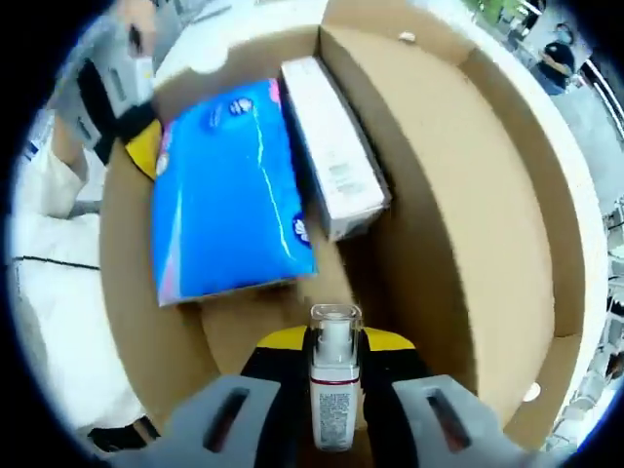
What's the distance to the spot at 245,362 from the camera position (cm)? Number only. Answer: 12.9
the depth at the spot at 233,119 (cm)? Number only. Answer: 10.0
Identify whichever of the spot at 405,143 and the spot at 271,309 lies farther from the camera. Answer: spot at 271,309
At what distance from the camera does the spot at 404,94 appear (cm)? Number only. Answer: 7.1
